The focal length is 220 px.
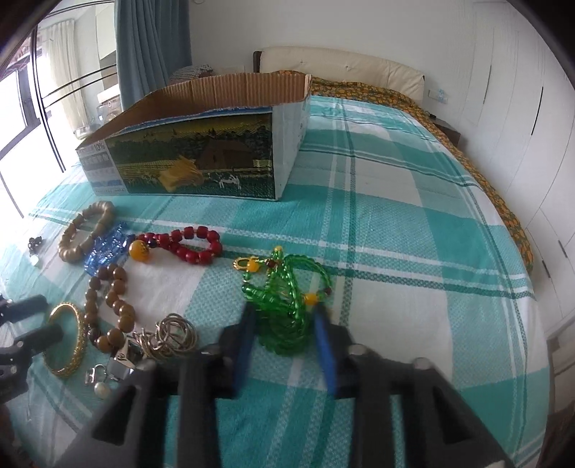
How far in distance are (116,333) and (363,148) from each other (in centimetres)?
33.2

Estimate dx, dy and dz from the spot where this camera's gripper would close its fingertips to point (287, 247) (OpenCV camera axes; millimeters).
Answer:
(2, -38, 31)

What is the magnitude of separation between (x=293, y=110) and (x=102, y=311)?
0.699 feet

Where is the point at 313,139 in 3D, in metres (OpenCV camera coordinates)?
(0.043, -0.155, 0.285)

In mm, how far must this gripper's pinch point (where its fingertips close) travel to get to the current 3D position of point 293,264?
34

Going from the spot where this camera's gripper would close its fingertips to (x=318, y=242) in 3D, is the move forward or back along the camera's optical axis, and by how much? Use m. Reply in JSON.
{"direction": "forward", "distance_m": 0.033}

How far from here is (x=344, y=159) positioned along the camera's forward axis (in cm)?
24.7

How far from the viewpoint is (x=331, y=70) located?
154.1cm

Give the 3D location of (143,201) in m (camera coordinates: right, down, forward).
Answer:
(-0.155, -0.052, 0.205)

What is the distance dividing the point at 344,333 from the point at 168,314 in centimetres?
10.7

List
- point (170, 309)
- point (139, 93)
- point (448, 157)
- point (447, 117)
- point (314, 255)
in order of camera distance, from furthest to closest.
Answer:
point (447, 117)
point (139, 93)
point (448, 157)
point (314, 255)
point (170, 309)

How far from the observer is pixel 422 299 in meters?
0.13

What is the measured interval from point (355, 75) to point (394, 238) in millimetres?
2204

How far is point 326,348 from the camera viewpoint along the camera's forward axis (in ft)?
0.27

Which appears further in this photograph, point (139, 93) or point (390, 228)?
point (139, 93)

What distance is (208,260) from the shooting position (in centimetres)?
15.0

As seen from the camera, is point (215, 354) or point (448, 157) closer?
point (215, 354)

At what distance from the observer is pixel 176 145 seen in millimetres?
159

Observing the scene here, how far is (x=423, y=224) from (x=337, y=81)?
6.846 ft

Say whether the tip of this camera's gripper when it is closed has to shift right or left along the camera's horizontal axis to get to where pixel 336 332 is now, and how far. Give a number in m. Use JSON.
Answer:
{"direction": "right", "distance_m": 0.022}

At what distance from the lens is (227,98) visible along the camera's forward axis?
0.936ft

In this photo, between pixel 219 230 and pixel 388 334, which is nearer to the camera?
pixel 388 334

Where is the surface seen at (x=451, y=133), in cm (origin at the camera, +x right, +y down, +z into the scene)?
(173.4, -119.2, 154.9)

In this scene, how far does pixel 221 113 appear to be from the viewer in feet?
0.44

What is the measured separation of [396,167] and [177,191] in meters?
0.26

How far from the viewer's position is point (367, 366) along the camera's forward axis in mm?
67

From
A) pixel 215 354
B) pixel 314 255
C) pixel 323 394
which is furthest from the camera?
pixel 314 255
